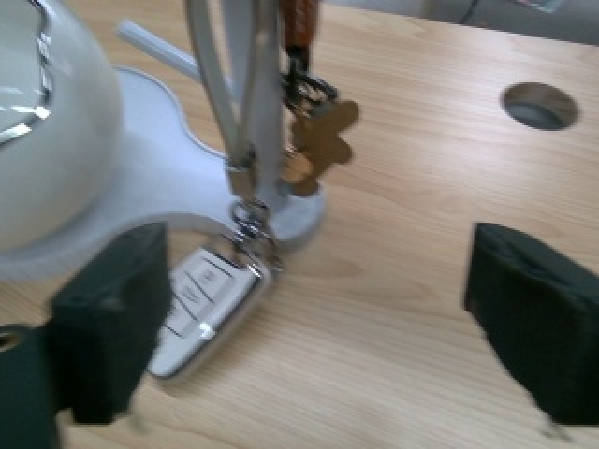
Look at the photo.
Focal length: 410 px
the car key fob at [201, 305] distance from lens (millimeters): 169
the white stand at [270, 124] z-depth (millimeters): 170
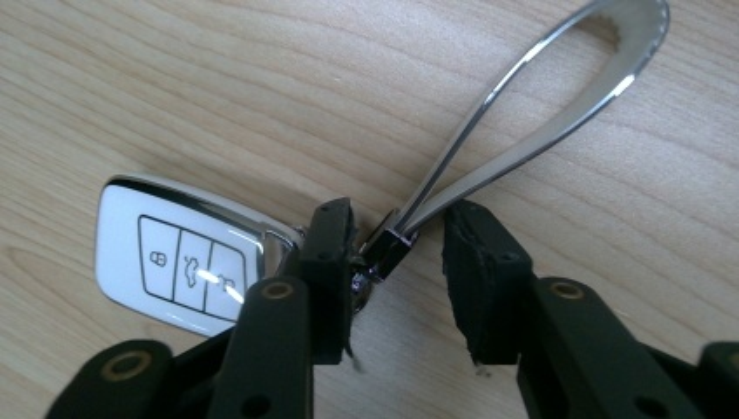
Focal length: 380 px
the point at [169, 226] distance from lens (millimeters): 103
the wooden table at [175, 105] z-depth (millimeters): 116
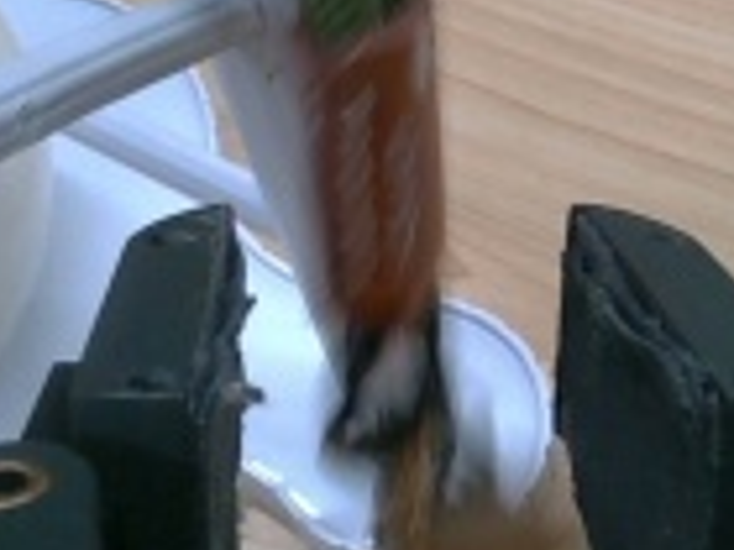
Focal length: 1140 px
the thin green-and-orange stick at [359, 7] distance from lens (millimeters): 119
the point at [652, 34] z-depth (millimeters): 290
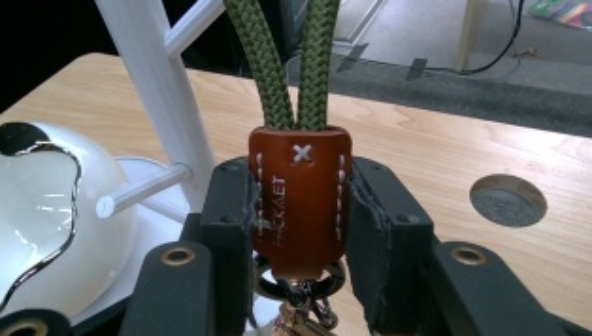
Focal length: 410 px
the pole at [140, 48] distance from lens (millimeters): 135
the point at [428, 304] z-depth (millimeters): 74
